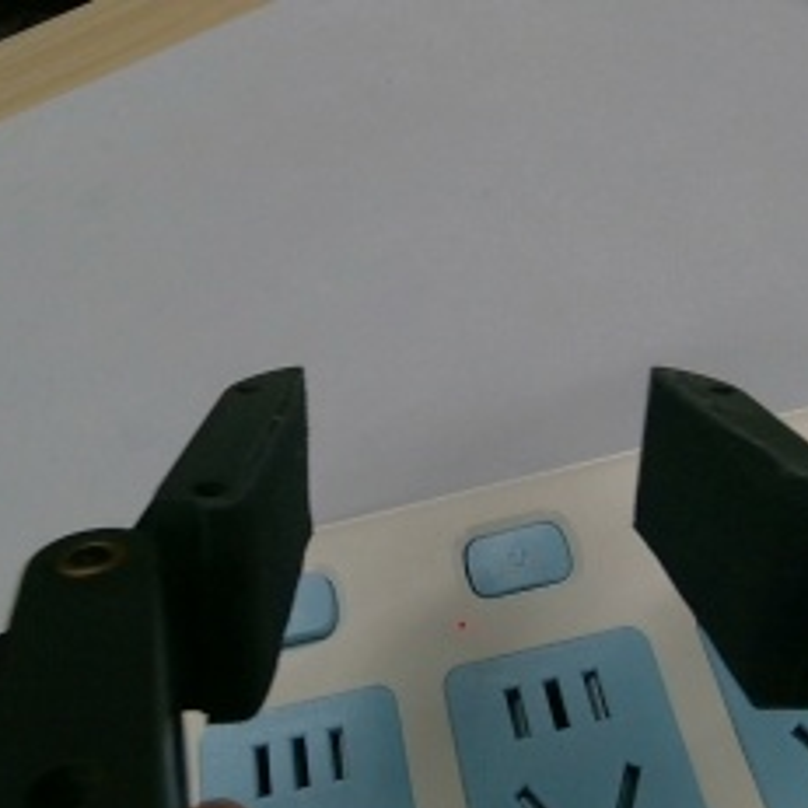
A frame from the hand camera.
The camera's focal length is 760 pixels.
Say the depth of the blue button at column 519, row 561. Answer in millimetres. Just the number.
132
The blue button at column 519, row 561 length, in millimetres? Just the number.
18
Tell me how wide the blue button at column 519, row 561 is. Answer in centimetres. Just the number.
1.0
